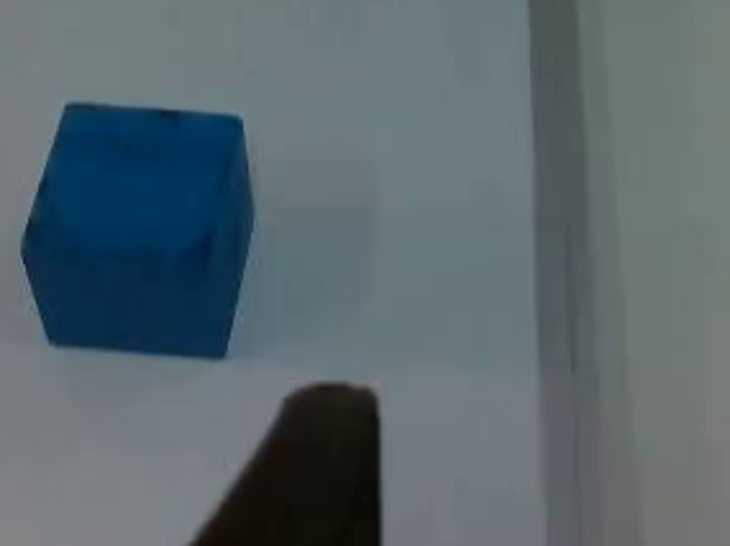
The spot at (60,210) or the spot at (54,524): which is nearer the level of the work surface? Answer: Of the spot at (60,210) and the spot at (54,524), the spot at (54,524) is lower.
